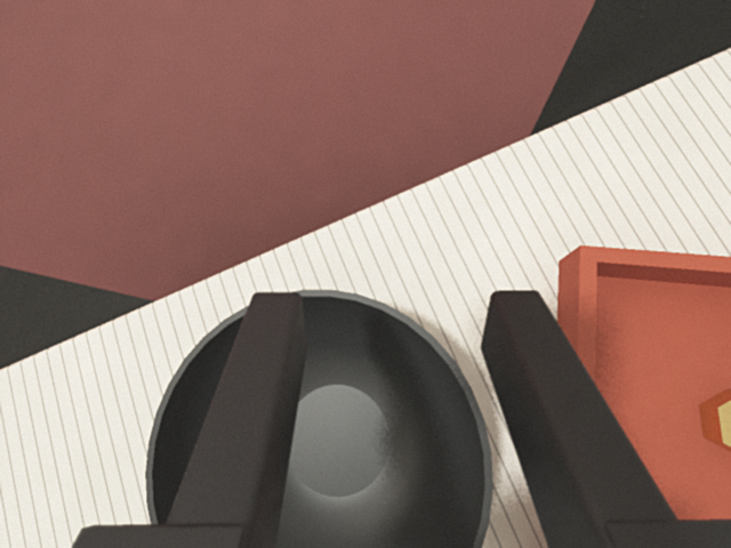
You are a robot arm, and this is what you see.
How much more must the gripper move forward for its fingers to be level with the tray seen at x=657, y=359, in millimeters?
Looks like 57 mm.
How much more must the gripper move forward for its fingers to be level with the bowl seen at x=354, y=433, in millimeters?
Looks like 44 mm.
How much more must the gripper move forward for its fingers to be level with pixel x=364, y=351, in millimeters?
Looks like 66 mm.
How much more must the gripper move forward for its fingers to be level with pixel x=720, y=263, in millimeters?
Looks like 64 mm.
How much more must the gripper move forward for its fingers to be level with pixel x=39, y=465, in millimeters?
Looks like 49 mm.
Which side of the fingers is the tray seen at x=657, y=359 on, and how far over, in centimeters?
Roughly 13.6 cm to the right.
